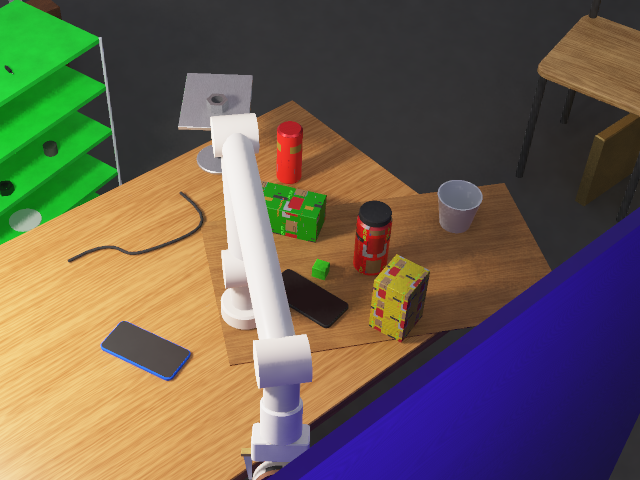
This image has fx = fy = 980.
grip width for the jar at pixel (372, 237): 0.06 m
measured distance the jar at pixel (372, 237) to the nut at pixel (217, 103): 0.43 m
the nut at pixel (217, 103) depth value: 1.98 m
